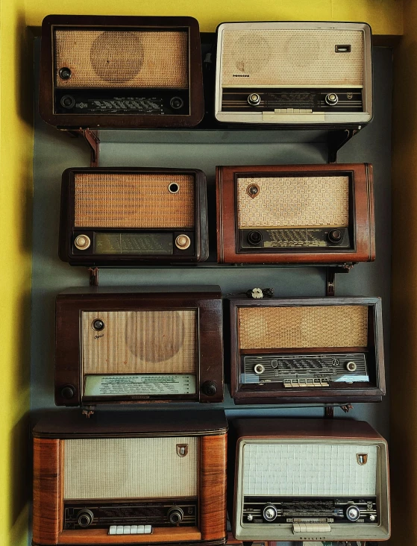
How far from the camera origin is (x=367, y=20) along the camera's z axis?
161cm

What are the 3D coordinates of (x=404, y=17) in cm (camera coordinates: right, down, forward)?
(72, -94, 160)

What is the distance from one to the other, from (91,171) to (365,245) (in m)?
0.91

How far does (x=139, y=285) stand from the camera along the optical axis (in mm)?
1648

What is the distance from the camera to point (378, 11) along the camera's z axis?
1608 millimetres

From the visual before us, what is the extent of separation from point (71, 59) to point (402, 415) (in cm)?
166

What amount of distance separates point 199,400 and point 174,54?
108 cm

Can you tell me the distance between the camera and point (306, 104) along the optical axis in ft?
4.49

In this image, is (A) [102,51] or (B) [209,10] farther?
(B) [209,10]

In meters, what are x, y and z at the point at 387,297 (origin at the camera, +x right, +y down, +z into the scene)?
(0.70, 0.10, 1.70)

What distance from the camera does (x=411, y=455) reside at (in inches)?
60.6

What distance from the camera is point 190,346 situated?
1373mm

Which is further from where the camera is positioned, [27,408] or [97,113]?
[27,408]

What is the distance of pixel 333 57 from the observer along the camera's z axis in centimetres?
136

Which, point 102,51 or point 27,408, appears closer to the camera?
point 102,51

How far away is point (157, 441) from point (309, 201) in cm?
91

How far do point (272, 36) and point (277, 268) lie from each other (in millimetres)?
792

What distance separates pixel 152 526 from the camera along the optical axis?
1362 millimetres

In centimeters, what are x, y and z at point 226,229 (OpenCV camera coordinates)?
(6, -14, 138)

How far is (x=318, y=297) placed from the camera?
1.43 metres

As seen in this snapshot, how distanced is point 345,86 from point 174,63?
21.2 inches
